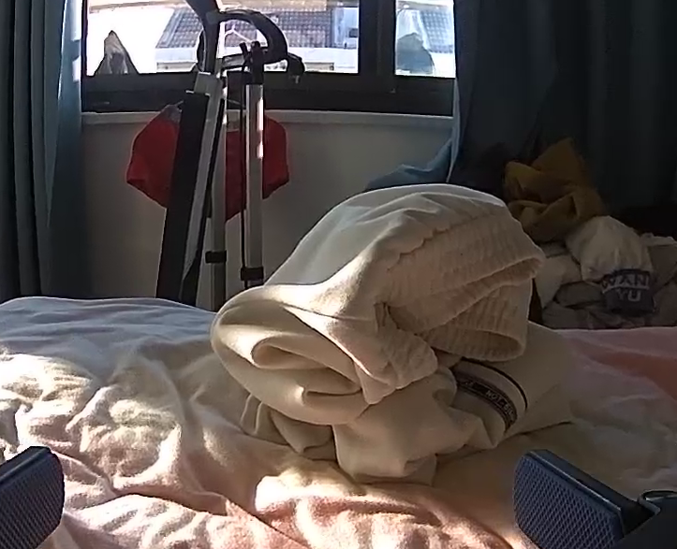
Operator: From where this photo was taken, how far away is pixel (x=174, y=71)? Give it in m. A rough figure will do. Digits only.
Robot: 1.77
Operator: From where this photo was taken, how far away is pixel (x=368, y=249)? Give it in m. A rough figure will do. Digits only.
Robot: 0.43
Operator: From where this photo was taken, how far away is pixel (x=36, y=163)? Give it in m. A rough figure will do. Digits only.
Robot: 1.65
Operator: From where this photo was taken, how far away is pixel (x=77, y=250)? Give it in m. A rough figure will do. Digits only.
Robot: 1.76
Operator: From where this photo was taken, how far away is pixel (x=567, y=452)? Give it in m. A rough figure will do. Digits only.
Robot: 0.51
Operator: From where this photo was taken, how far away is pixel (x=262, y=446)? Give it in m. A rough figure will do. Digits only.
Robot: 0.49
